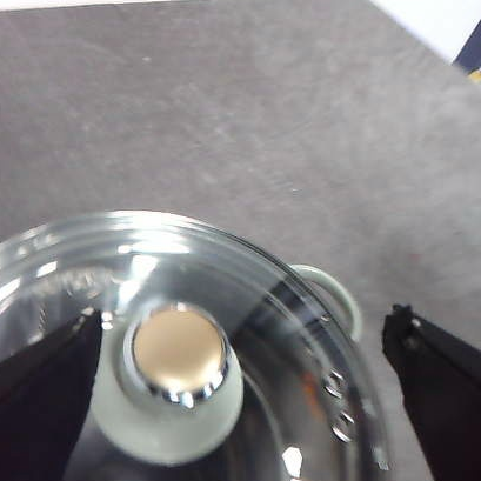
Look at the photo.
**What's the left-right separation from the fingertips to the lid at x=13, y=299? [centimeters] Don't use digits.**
Thirteen centimetres to the left.

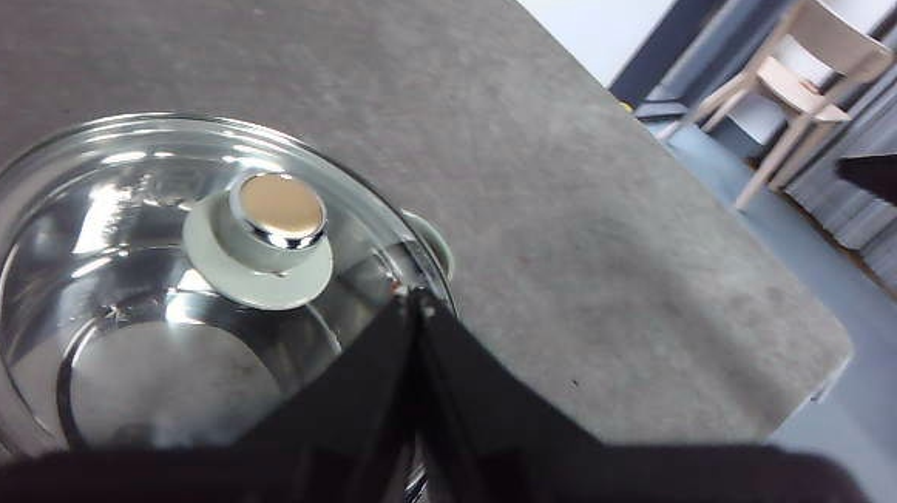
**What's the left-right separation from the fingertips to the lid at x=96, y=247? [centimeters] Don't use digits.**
Seventeen centimetres to the left.

